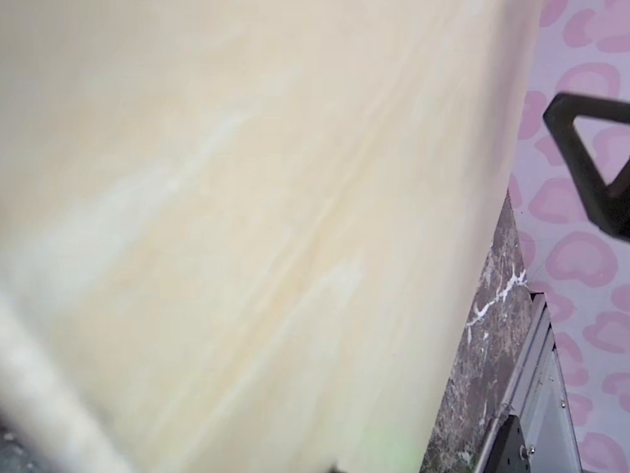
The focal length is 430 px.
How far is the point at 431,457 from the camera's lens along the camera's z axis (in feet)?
1.007

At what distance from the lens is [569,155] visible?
0.248 m

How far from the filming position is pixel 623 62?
0.496 m

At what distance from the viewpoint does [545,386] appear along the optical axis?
552mm

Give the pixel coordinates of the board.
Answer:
[201, 137]

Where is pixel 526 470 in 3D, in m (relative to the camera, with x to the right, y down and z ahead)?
(0.204, 0.217, 0.439)

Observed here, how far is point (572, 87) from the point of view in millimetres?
524

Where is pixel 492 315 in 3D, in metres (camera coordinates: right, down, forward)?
(0.167, 0.072, 0.430)

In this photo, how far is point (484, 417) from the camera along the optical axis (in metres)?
0.392

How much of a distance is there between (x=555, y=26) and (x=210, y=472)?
59.2 cm

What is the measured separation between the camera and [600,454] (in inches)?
26.53

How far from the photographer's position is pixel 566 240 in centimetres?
58.8
